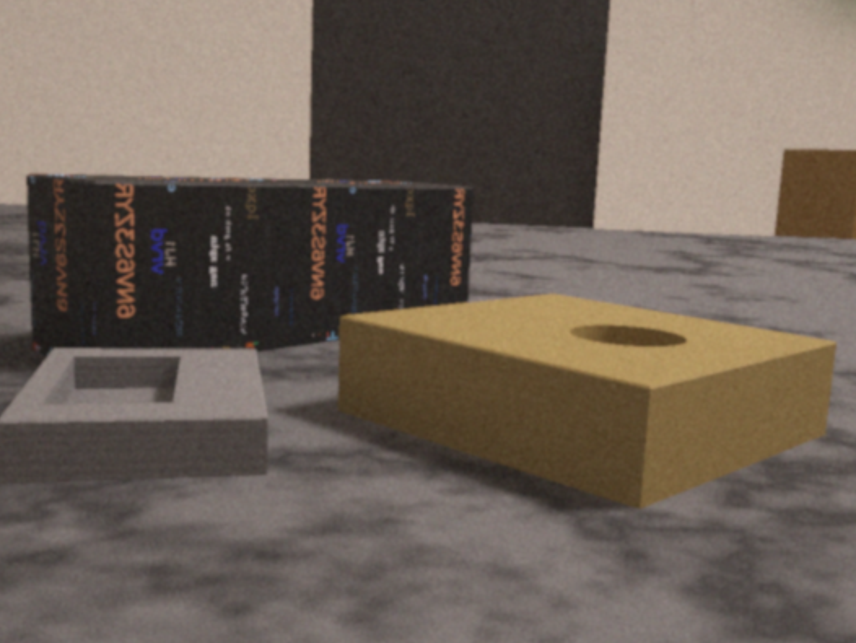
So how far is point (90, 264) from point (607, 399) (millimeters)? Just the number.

160

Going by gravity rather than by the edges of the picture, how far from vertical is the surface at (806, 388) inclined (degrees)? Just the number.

0

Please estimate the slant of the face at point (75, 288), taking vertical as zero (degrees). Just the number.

0

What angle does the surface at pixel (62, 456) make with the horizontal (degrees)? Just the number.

90

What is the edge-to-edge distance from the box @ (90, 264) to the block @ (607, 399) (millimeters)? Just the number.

71

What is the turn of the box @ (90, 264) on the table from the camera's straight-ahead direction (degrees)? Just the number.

43

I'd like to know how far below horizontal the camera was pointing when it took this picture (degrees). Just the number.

10

